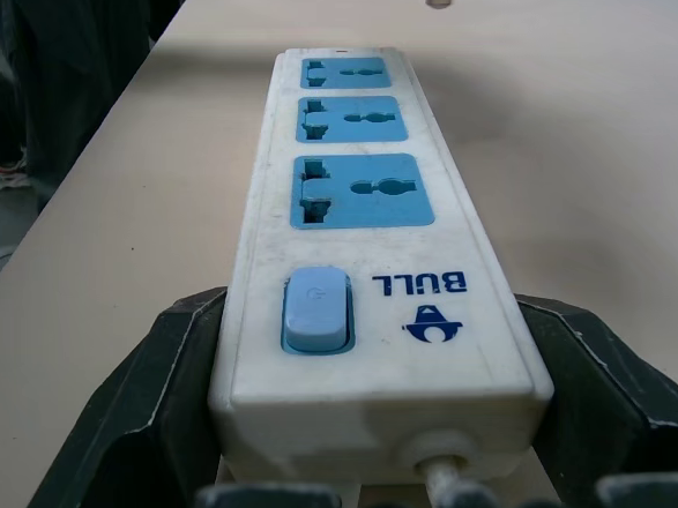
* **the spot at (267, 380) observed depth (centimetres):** 6.8
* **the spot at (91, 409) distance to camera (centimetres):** 5.9
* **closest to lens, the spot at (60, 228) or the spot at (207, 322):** spot at (207, 322)
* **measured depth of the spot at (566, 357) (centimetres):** 7.0
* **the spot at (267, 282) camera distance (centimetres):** 8.3
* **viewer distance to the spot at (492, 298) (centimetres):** 8.0
